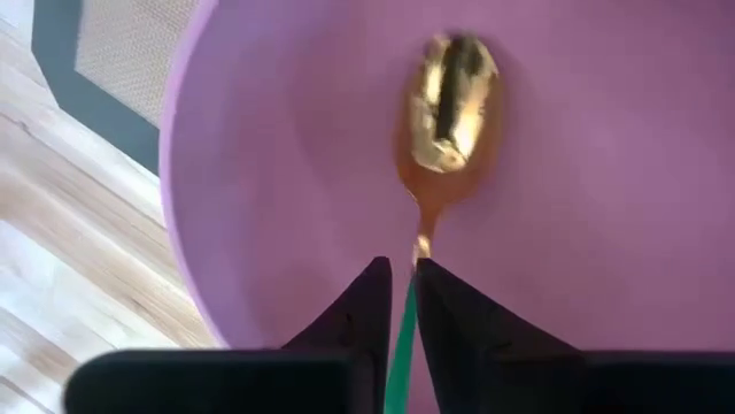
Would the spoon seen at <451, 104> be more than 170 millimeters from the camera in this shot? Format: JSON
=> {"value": false}
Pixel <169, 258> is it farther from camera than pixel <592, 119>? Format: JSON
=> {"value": true}
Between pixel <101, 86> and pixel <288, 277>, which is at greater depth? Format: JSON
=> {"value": "pixel <101, 86>"}
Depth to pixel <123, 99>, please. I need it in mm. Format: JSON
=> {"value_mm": 176}
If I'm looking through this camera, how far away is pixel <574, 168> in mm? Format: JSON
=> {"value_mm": 131}
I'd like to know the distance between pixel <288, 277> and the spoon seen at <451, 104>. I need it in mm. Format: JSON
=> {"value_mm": 78}
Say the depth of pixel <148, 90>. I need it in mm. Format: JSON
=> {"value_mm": 170}
